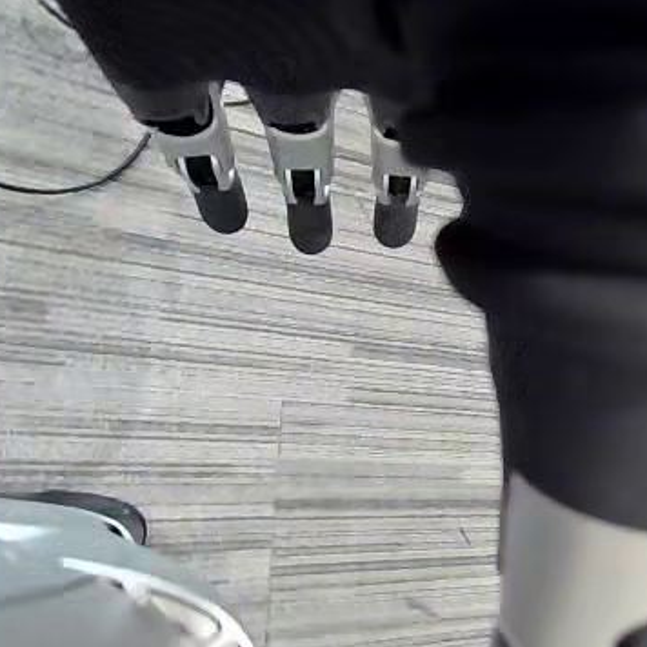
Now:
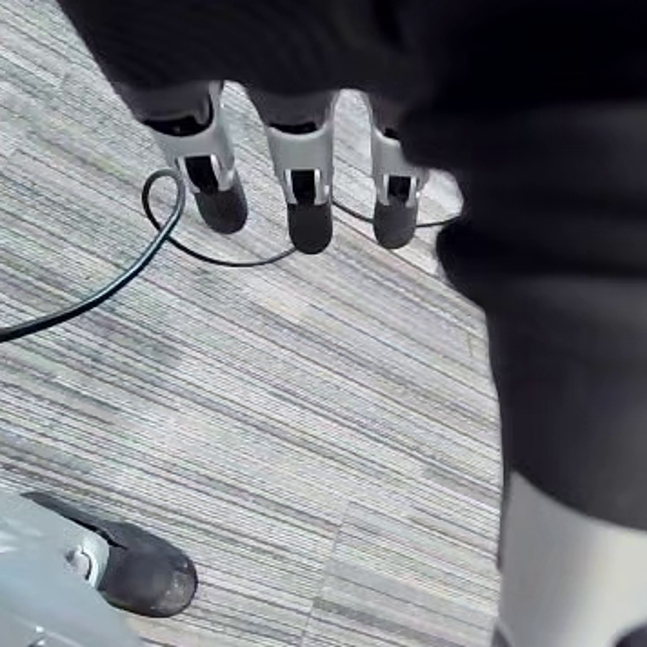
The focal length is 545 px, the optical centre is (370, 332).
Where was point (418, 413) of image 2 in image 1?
[327, 295]
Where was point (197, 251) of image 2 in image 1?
[24, 195]
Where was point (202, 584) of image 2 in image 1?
[151, 522]
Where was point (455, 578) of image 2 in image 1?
[412, 441]
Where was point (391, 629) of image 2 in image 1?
[360, 506]
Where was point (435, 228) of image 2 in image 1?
hidden
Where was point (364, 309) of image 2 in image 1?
hidden
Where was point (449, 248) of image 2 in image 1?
on the gripper
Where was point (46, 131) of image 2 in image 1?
out of view
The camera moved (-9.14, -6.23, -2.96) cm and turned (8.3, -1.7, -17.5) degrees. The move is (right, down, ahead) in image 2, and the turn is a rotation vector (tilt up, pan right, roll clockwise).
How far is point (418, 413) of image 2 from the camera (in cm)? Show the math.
Same point in image 1: (327, 295)
Lens distortion: small
Corrected for the turn = (327, 295) rotated by (-8.3, 1.7, 17.5) degrees = (344, 364)
Parallax in x = 344 − 418 = -74 px
Pixels from centre = 344 − 370 = -26 px
Depth = (focal length × move right − pixels from centre × move ahead) / parallax = (545 × (-9.14) − (-26) × (-2.96)) / (-74) = (-4981.3 − 76.96) / (-74) = -5058.26 / (-74) = 68.4 cm
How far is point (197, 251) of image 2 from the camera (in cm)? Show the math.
Same point in image 1: (24, 195)
Lens distortion: small
Corrected for the turn = (24, 195) rotated by (-8.3, 1.7, 17.5) degrees = (101, 188)
Parallax in x = 101 − 197 = -96 px
Pixels from centre = 101 − 370 = -269 px
Depth = (focal length × move right − pixels from centre × move ahead) / parallax = (545 × (-9.14) − (-269) × (-2.96)) / (-96) = (-4981.3 − 796.24) / (-96) = -5777.54 / (-96) = 60.2 cm
